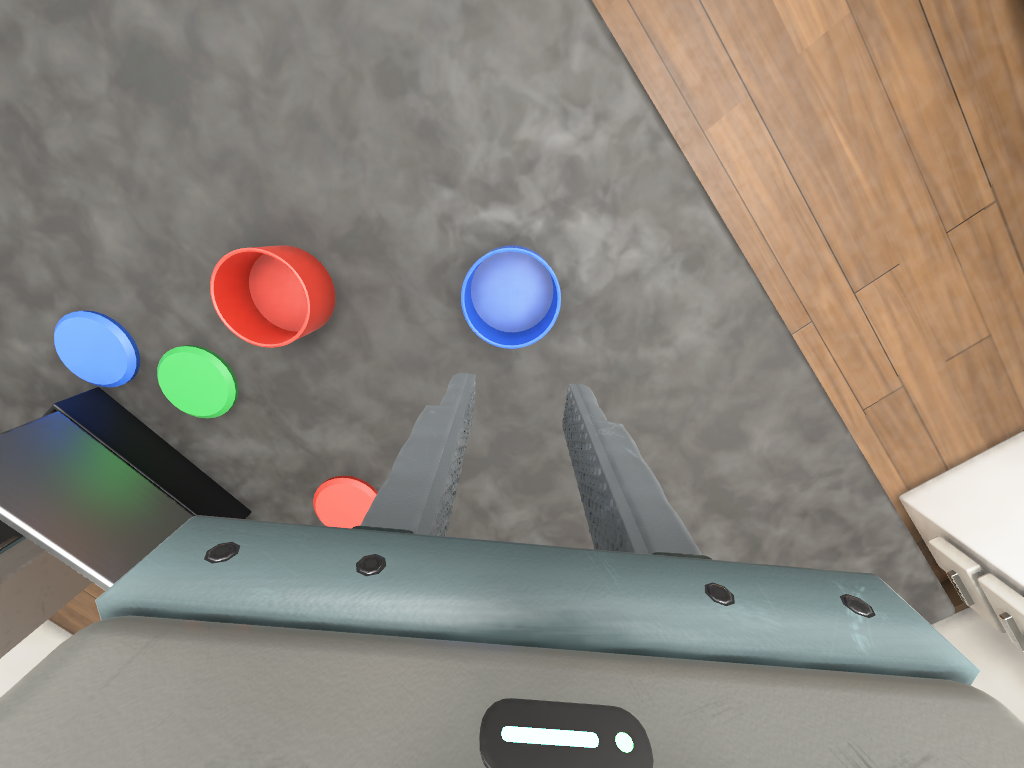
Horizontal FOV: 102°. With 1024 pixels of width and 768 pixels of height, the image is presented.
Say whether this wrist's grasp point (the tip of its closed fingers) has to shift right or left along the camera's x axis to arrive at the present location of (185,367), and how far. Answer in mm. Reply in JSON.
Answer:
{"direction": "left", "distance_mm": 359}

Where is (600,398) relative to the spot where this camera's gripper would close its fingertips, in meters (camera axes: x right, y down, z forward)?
(0.095, 0.008, 0.254)

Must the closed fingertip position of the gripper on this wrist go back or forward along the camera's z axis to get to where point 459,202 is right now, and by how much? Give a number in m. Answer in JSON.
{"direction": "forward", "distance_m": 0.186}

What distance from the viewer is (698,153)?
3.532ft

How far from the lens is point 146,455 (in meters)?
0.465

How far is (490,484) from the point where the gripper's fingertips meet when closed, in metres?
0.320

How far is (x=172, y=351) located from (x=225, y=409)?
0.080m

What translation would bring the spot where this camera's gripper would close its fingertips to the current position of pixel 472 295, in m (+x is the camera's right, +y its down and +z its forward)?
(-0.044, -0.099, 0.214)

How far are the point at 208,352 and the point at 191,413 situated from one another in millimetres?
79

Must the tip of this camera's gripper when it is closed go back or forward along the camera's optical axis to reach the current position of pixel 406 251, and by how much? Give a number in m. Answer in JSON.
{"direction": "forward", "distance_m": 0.203}

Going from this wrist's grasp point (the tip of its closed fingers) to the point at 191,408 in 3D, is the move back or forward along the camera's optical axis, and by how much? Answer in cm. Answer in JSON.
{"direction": "forward", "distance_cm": 25.8}

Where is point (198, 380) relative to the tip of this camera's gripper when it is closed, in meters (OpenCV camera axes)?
(-0.349, -0.012, 0.245)

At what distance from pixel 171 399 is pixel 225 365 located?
7.7 centimetres

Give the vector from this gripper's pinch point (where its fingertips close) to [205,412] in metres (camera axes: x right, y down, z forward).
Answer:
(-0.351, 0.024, 0.259)

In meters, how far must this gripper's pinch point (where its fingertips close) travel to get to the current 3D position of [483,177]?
0.271

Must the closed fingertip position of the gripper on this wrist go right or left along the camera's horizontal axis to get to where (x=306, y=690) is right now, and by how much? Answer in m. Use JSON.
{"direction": "left", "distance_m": 0.028}

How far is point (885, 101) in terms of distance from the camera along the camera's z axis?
3.374ft

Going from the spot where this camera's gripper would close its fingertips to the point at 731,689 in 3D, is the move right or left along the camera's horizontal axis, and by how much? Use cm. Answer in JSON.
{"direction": "right", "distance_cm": 2.4}

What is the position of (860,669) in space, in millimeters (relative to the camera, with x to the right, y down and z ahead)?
(51, 42, 61)

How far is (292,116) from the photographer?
1.220 feet
